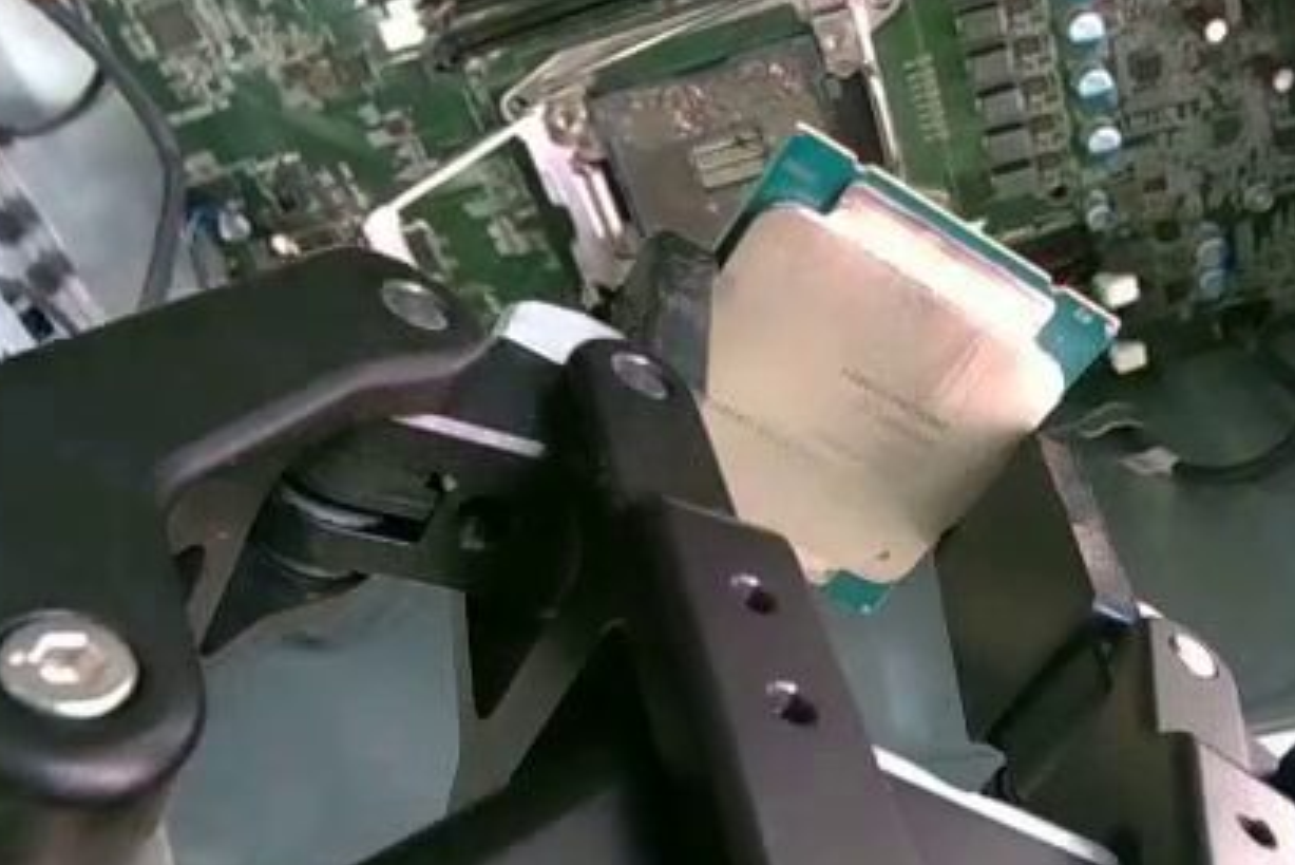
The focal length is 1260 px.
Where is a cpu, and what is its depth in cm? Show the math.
Location: (875, 381)
Edge pixels: (710, 286), (999, 469)
Size in the image = sqrt((999 - 710)**2 + (469 - 286)**2) = 342 px
Actual size ~ 4.2 cm
Depth = focal length * actual size / size in the image = 1260 * 4.2 / 342 = 15.5 cm
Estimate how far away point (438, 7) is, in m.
0.296
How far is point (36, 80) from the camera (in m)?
0.330
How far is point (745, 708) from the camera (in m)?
0.076
